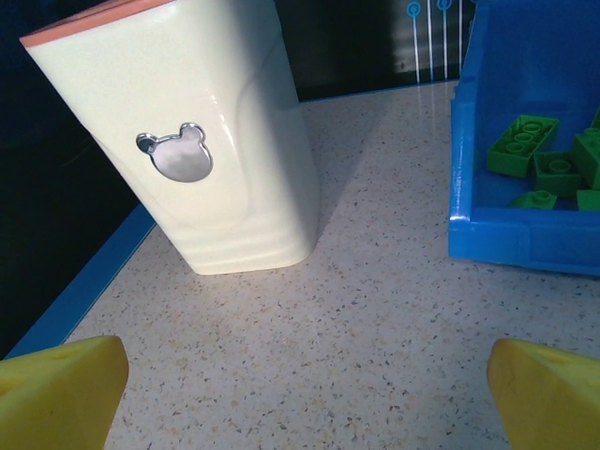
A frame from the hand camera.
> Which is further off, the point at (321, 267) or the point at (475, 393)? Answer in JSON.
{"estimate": "point at (321, 267)"}
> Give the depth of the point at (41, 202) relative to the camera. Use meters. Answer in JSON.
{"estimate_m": 0.376}
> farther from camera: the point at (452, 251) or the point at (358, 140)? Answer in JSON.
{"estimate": "point at (358, 140)"}
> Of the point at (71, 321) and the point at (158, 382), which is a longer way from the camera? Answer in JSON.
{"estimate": "point at (71, 321)"}
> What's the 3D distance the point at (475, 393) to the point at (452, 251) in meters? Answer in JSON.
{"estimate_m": 0.081}
